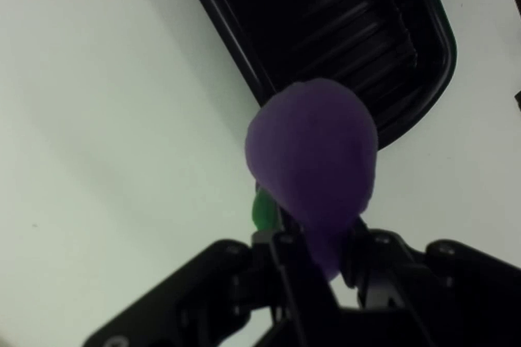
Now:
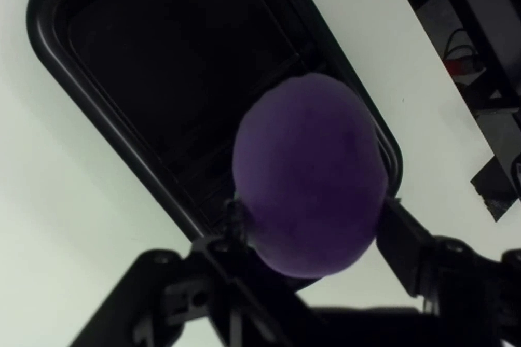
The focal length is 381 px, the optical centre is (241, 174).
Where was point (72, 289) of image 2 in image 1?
[148, 138]
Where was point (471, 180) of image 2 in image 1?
[516, 95]
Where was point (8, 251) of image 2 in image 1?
[98, 94]
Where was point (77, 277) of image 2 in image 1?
[153, 127]
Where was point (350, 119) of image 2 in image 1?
moved
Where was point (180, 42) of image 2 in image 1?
out of view
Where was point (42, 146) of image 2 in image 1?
[135, 1]
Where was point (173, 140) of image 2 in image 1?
[248, 11]
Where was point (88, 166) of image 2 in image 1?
[172, 26]
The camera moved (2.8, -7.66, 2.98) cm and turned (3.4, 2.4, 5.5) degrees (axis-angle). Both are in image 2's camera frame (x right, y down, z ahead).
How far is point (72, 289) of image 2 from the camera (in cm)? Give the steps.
Same point in image 1: (148, 138)
Lens distortion: small
With the camera's turn undone = (148, 138) rotated by (-3.4, -2.4, -5.5) degrees = (129, 170)
Shift in y = 170 − 289 = -119 px
Pixels from centre = 170 − 174 = -4 px
Depth = (focal length × move down − pixels from centre × move ahead) / shift = (381 × (-7.66) − (-4) × 2.98) / (-119) = (-2918.46 − (-11.92)) / (-119) = -2906.54 / (-119) = 24.4 cm
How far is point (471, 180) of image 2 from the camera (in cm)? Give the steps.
Same point in image 1: (516, 95)
Lens distortion: small
With the camera's turn undone = (516, 95) rotated by (-3.4, -2.4, -5.5) degrees = (482, 96)
Shift in y = 96 − 180 = -84 px
Pixels from centre = 96 − 174 = -78 px
Depth = (focal length × move down − pixels from centre × move ahead) / shift = (381 × (-7.66) − (-78) × 2.98) / (-84) = (-2918.46 − (-232.44)) / (-84) = -2686.02 / (-84) = 32.0 cm
